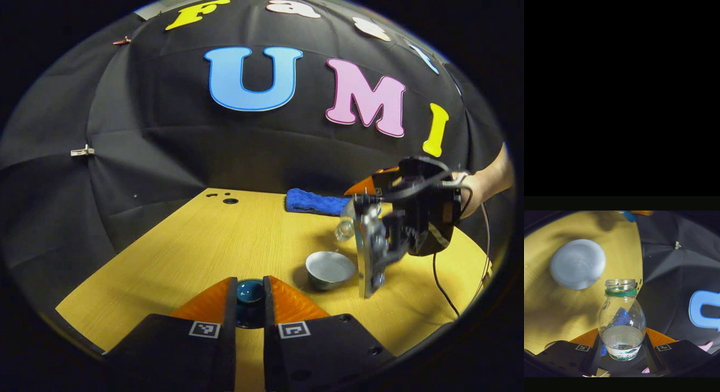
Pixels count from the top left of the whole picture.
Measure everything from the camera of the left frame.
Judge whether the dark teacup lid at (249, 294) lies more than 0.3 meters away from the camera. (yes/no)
No.
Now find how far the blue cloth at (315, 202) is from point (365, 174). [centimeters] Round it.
Around 26 centimeters, point to point.
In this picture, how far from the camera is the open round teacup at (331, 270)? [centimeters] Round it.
I'd estimate 24 centimeters.
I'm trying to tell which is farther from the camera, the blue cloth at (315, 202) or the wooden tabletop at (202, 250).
The blue cloth sits farther back.
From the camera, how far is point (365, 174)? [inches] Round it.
It's about 24 inches away.
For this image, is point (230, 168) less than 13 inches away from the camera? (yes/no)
No.
